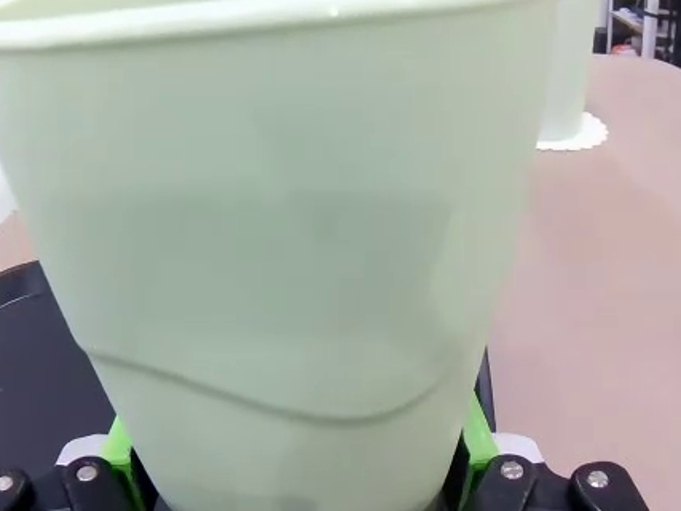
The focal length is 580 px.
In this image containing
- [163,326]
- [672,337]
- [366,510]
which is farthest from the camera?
[672,337]

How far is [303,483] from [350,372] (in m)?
0.025

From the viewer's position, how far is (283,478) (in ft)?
0.270

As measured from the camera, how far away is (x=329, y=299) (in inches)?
2.46

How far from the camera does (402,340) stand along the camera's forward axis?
0.070 meters

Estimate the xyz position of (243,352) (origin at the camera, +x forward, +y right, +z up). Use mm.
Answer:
(66, -11, -11)

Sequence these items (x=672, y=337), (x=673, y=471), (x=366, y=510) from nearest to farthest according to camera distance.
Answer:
(x=366, y=510) → (x=673, y=471) → (x=672, y=337)

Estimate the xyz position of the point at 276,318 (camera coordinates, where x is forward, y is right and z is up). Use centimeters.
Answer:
(6.3, -0.7, -0.7)

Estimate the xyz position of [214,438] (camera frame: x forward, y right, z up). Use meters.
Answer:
(0.078, -0.017, -0.026)

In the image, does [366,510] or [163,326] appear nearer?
[163,326]

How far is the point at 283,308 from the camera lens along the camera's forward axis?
62 mm

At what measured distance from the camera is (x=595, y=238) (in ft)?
0.958

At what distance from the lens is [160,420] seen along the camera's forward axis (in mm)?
80

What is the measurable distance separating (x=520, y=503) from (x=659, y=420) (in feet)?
0.454

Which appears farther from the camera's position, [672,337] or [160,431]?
[672,337]

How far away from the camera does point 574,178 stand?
0.349m

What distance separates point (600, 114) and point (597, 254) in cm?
21.1

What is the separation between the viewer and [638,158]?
0.367 m

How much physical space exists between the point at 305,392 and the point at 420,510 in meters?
0.050

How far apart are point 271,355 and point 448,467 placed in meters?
0.057

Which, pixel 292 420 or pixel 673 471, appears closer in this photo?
pixel 292 420

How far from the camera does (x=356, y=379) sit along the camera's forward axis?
71 mm

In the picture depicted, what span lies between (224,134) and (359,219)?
0.016 m
